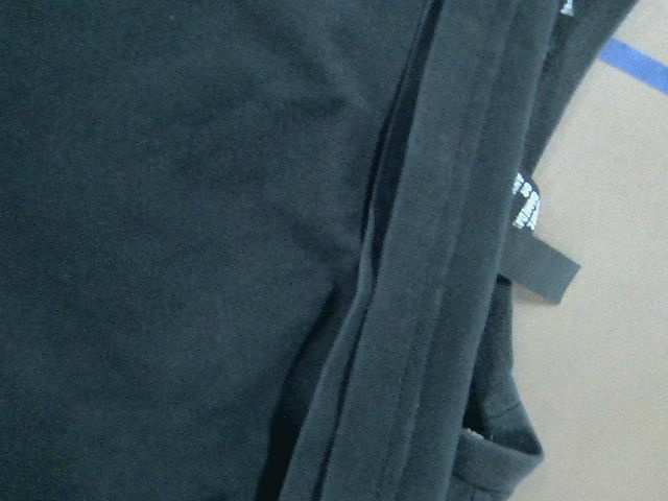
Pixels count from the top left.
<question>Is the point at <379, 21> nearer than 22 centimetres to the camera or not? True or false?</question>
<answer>True</answer>
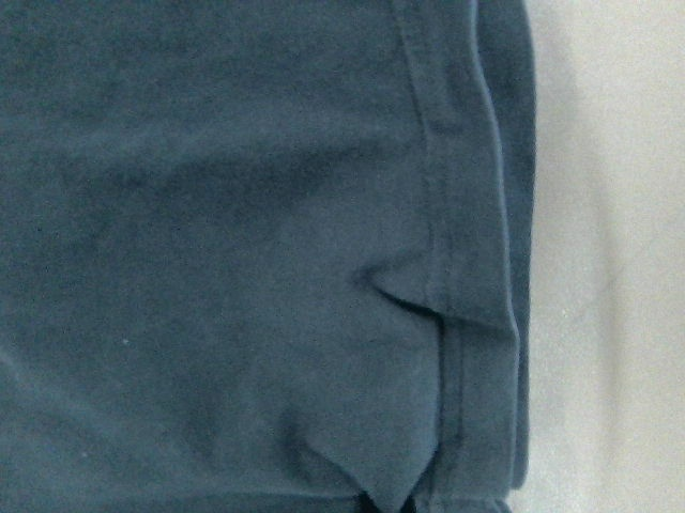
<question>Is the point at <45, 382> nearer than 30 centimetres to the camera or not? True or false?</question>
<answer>True</answer>
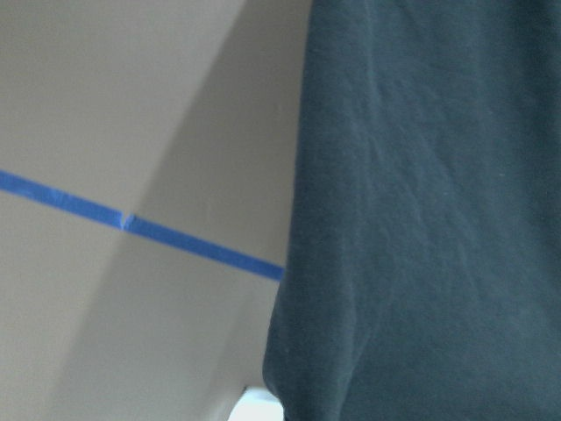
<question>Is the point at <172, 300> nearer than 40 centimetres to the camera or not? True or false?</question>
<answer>True</answer>
